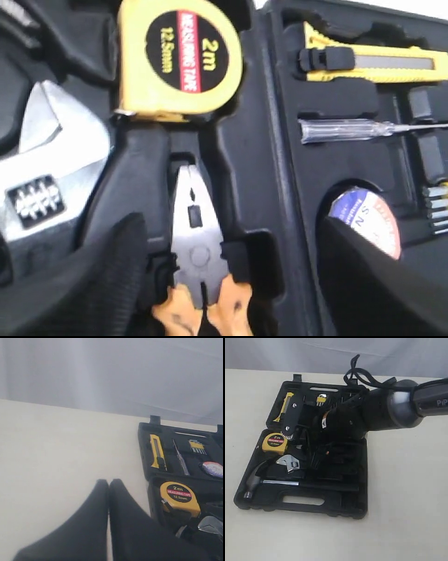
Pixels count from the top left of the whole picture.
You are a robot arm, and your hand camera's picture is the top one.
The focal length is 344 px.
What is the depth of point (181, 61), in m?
0.157
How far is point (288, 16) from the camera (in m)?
0.205
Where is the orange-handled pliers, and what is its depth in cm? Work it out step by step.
Position in the image: (198, 244)
Edges: (202, 179), (202, 315)
Apparent size = 315 − 179 = 136 px
True size ≈ 6.0 cm
Distance from the camera = focal length × true size ÷ apparent size = 344 × 6.0 ÷ 136 = 15.2 cm
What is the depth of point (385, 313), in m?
0.068
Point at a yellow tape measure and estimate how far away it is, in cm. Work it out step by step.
Position in the image: (181, 59)
Edges: (121, 61), (241, 61)
Apparent size = 241 − 121 = 120 px
True size ≈ 5.7 cm
Distance from the camera = focal length × true size ÷ apparent size = 344 × 5.7 ÷ 120 = 16.3 cm
